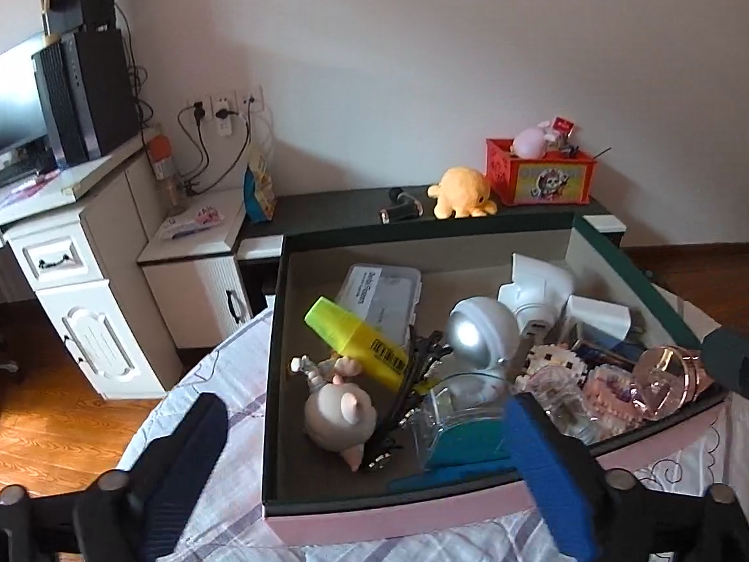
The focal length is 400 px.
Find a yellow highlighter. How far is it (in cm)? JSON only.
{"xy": [355, 342], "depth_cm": 23.8}
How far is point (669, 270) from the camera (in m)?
1.52
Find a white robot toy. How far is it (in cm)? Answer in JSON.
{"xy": [482, 332], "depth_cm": 21.7}
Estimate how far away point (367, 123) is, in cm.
122.3
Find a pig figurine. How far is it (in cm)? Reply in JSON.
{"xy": [339, 417], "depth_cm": 20.1}
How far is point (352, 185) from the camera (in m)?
1.34
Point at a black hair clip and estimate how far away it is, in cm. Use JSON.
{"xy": [411, 388], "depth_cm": 22.5}
